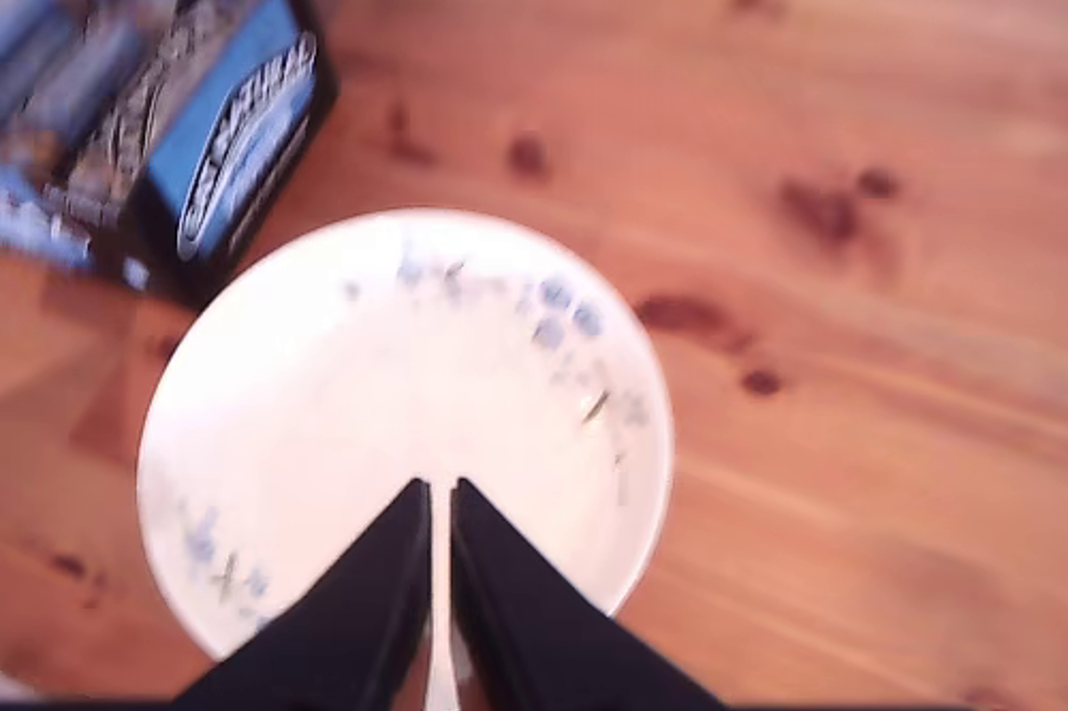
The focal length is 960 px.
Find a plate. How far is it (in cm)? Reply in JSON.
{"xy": [436, 344], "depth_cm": 39.8}
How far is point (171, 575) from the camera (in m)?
0.342
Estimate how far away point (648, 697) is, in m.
0.078
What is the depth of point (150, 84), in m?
0.411
